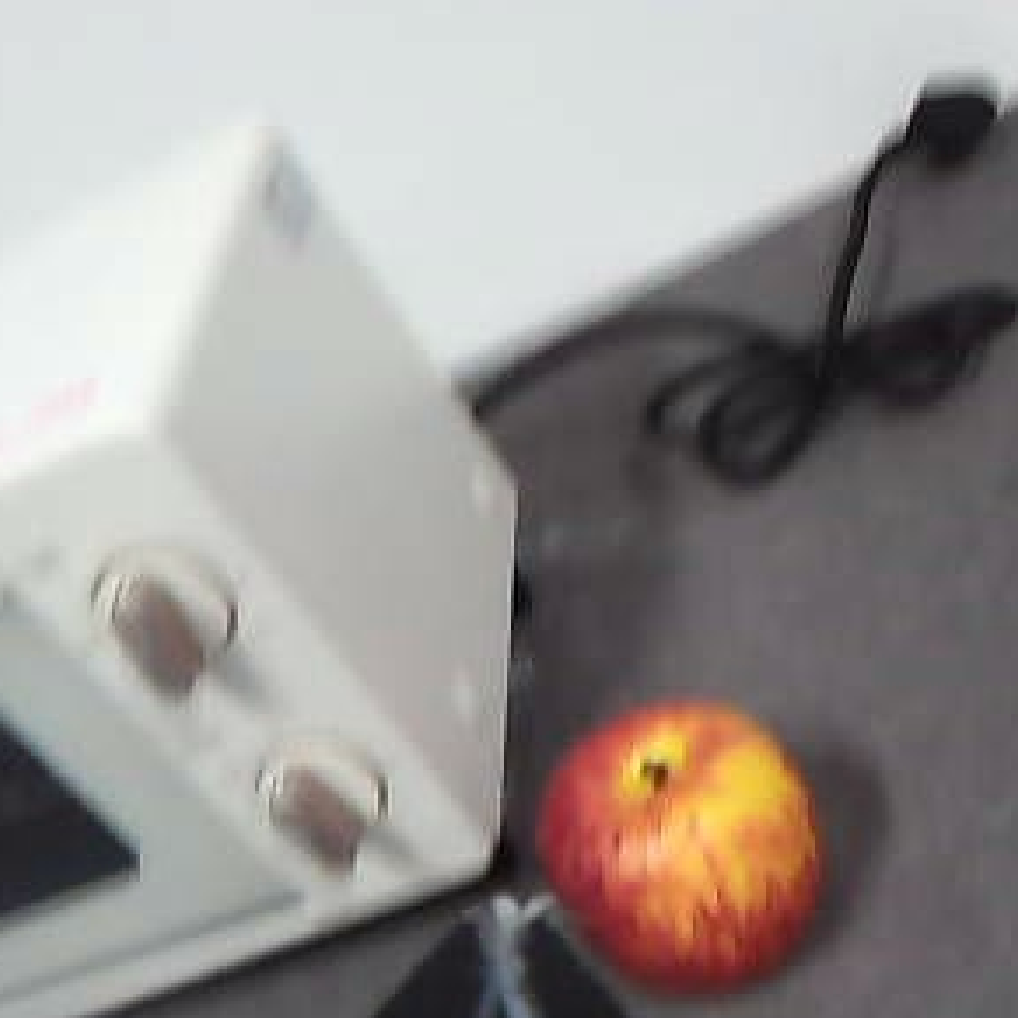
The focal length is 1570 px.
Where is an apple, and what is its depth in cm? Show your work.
Position in the image: (676, 813)
Endpoints: (620, 717), (750, 977)
Span in pixels = sqrt((750 - 620)^2 + (977 - 717)^2) = 291 px
Actual span: about 7.7 cm
Depth = focal length * actual span / span in pixels = 1570 * 7.7 / 291 = 41.5 cm
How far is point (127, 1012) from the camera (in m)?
0.55
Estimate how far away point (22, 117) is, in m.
0.74
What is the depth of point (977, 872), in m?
0.42
